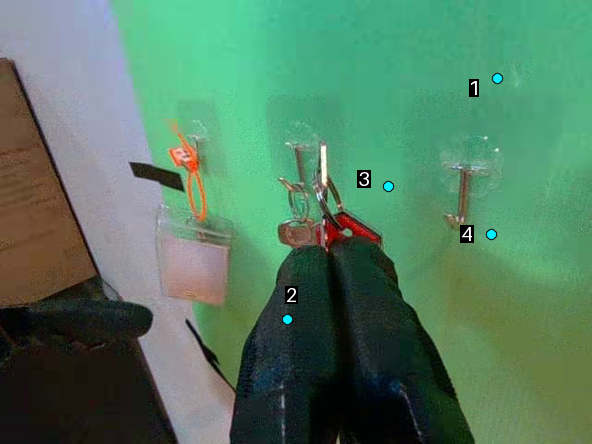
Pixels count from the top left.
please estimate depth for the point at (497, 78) It's 10.0 centimeters away.
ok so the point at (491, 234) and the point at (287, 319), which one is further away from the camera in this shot I think the point at (491, 234).
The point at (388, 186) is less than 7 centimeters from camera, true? no
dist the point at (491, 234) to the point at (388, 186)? Around 3.7 centimeters.
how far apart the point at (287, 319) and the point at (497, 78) Roughly 8.5 centimeters.
